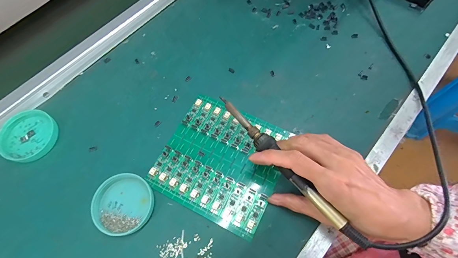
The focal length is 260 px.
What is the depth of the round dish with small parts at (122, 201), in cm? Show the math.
Edges: (90, 204), (154, 204)
True size ≈ 7.1 cm
Apparent size = 154 − 90 = 64 px
Distance from the camera = focal length × true size ÷ apparent size = 260 × 7.1 ÷ 64 = 28.8 cm
